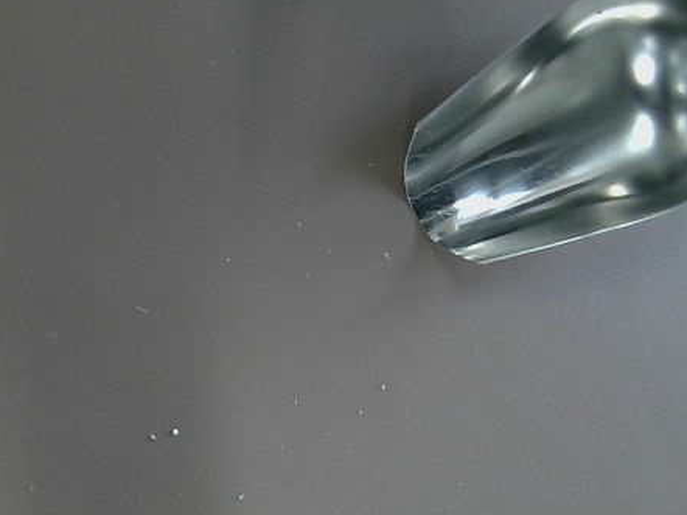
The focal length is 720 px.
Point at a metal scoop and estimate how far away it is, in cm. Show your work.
Pixel: (583, 119)
Opposite edges: (555, 18), (685, 202)
Span in pixels = sqrt((685 - 555)**2 + (202 - 18)**2) = 225 px
Real span ~ 9.8 cm
Depth = focal length * real span / span in pixels = 720 * 9.8 / 225 = 31.4 cm
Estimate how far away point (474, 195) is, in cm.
32.5
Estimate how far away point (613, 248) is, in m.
0.35
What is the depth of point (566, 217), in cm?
32.4
